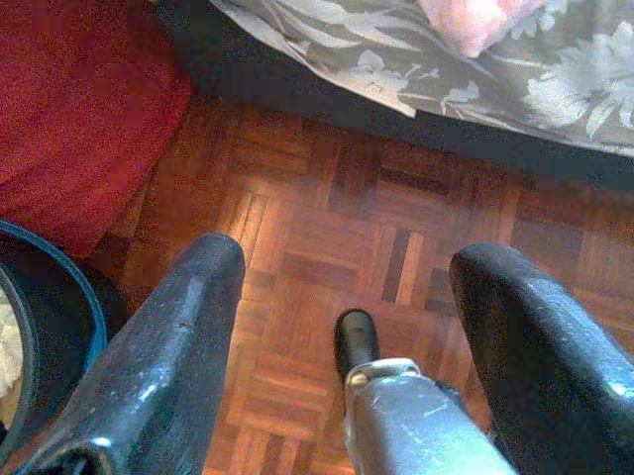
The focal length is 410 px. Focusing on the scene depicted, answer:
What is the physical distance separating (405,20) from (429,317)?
46.9 centimetres

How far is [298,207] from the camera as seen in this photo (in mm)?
680

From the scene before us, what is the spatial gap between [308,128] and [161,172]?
260 millimetres

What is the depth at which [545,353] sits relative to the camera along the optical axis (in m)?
0.064

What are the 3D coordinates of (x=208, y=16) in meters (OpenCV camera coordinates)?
(-0.122, -0.246, 0.437)

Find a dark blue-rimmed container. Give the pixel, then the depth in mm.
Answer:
(46, 328), 424 mm

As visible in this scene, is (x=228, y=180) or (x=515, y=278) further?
(x=228, y=180)

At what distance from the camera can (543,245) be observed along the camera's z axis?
0.687 metres

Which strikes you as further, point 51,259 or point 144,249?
point 144,249

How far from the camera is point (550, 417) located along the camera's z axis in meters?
0.063

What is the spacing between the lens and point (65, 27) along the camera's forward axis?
412mm

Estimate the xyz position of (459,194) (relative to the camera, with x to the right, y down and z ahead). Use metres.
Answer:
(0.241, -0.076, 0.686)

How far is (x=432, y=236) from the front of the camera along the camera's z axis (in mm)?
683

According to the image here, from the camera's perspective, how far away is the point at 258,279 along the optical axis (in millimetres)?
672

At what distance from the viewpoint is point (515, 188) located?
688mm

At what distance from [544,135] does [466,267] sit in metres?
0.498

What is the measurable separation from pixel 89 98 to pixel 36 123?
6.8cm

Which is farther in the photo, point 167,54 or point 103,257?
point 103,257
